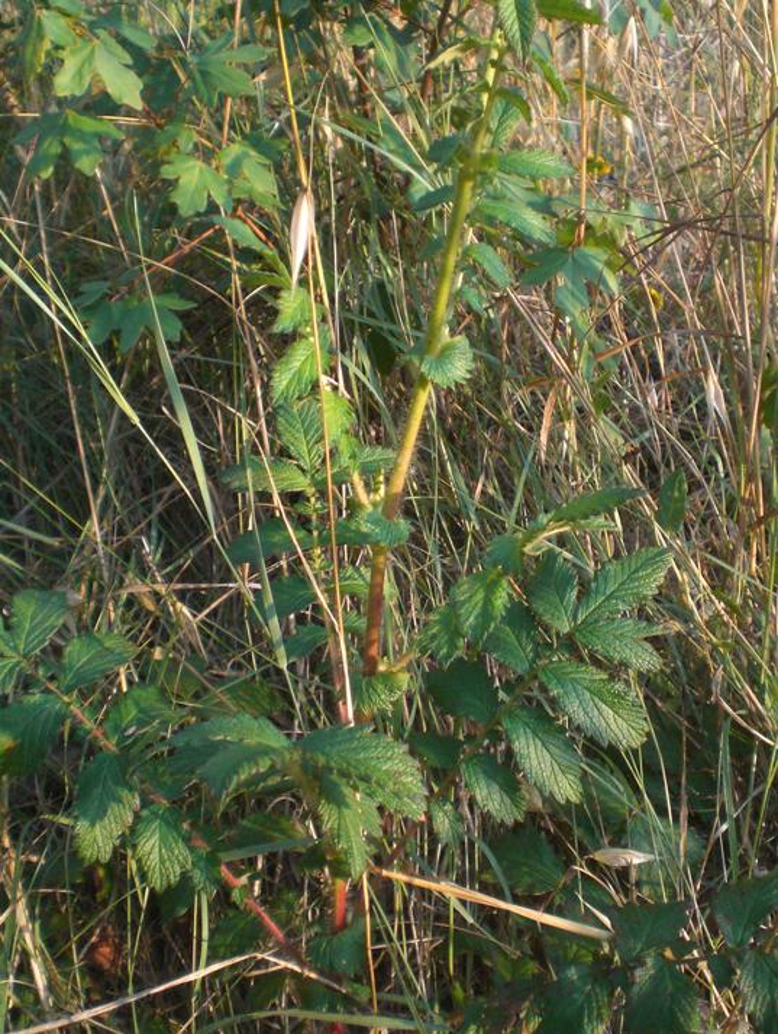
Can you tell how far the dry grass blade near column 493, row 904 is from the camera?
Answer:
53 cm.
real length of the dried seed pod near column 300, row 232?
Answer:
3 cm.
